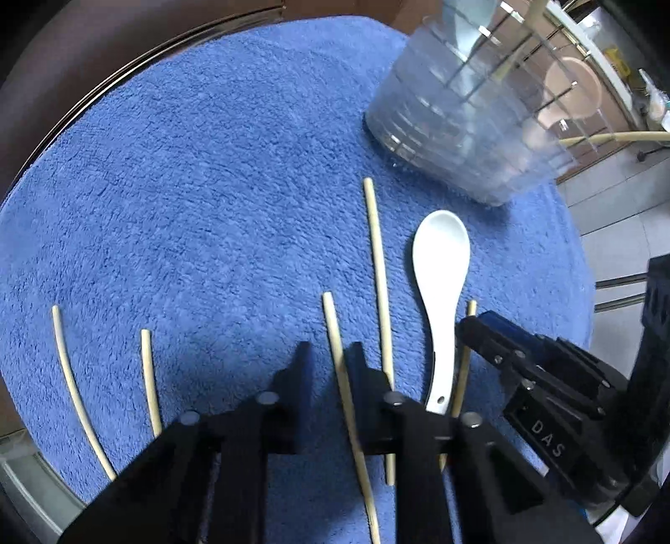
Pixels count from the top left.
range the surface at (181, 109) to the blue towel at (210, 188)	8.0 centimeters
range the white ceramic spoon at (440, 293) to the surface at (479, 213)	9.2 centimeters
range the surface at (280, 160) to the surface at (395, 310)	11.0 centimeters
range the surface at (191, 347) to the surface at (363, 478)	11.8 centimeters
